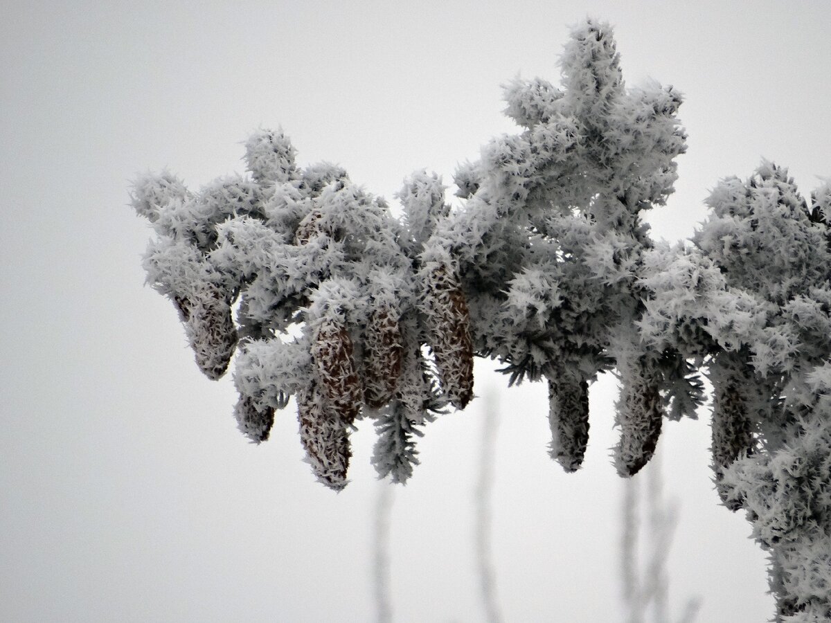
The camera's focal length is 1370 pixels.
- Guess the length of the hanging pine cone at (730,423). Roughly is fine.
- ~12 cm
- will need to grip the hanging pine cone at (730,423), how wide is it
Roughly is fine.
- ~3 cm
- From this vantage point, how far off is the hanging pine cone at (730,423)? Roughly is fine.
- ~107 cm
